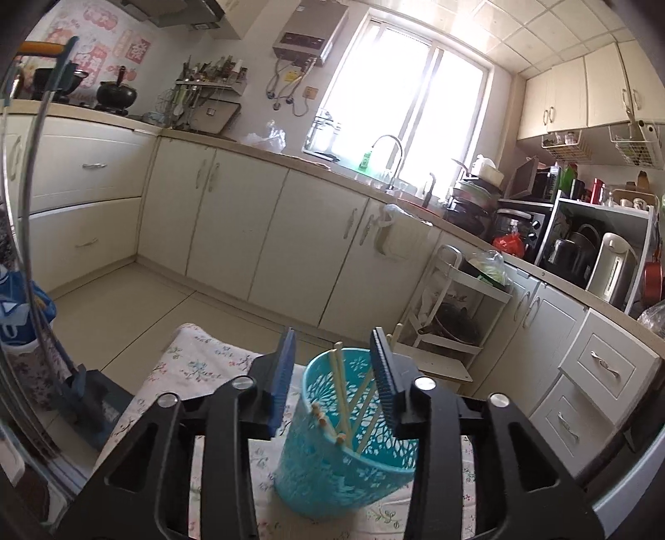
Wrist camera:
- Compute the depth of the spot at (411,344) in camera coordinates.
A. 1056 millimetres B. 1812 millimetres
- A. 1056 millimetres
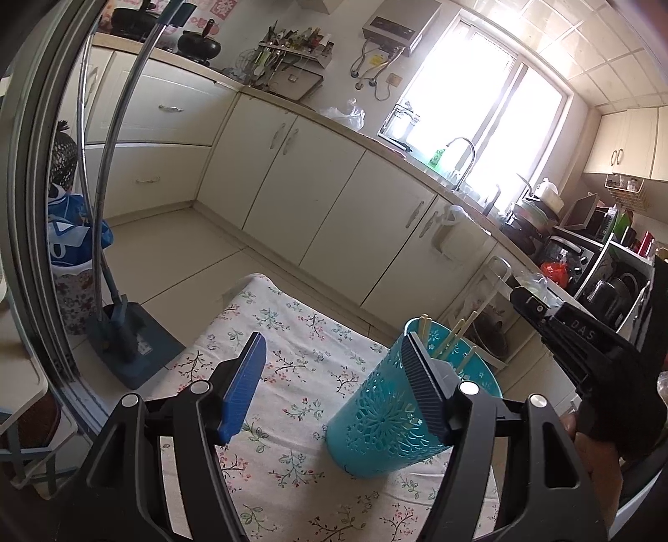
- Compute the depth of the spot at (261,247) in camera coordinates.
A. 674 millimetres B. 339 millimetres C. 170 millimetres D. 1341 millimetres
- D. 1341 millimetres
